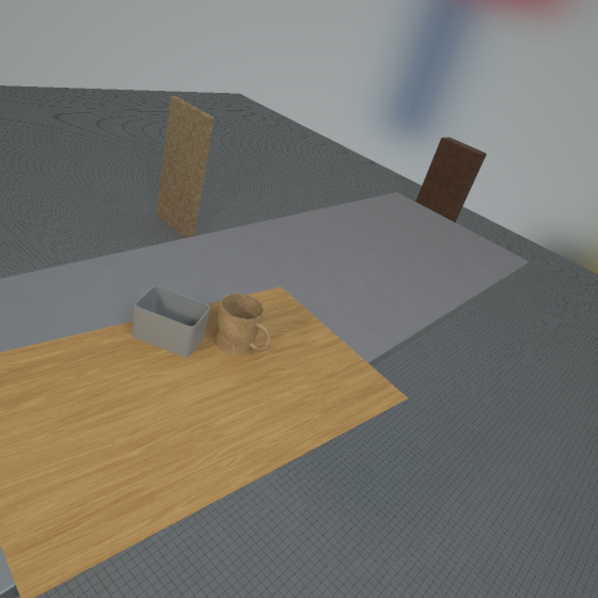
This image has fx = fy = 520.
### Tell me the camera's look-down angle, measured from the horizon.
32 degrees.

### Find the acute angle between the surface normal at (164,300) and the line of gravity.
90 degrees.

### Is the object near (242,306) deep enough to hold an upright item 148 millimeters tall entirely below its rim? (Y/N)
N.

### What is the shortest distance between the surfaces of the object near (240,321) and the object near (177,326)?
17 millimeters.

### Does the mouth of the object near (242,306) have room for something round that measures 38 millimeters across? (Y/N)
Y.

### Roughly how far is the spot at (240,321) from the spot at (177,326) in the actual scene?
112 millimeters.

